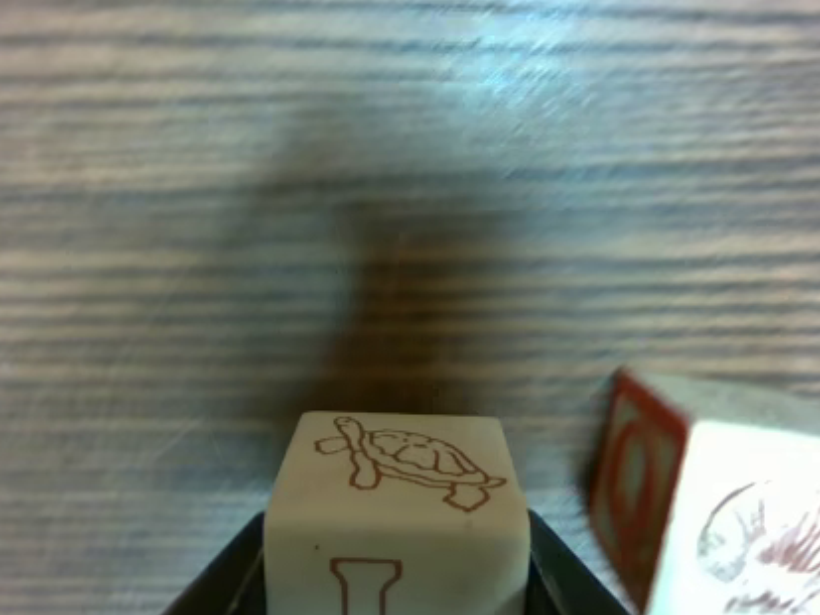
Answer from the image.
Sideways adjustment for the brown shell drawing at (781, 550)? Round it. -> 5 centimeters right
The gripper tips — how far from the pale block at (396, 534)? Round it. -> 2 centimeters
